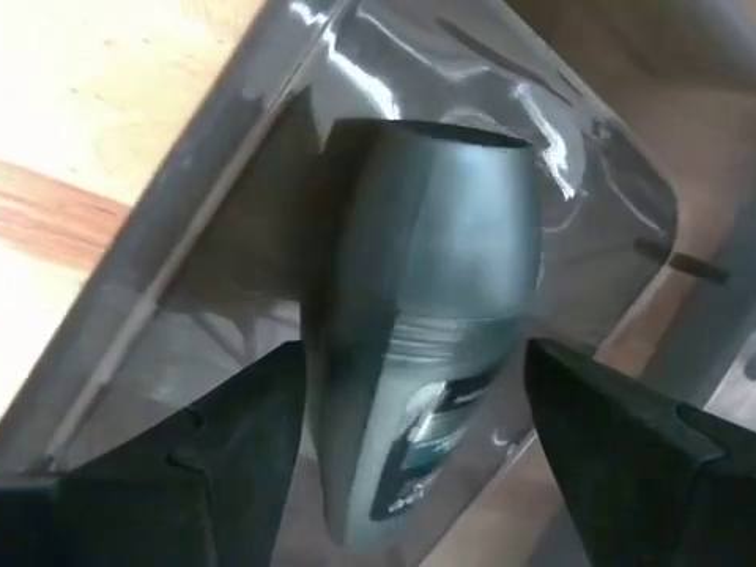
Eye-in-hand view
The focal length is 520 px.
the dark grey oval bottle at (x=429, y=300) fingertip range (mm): 31
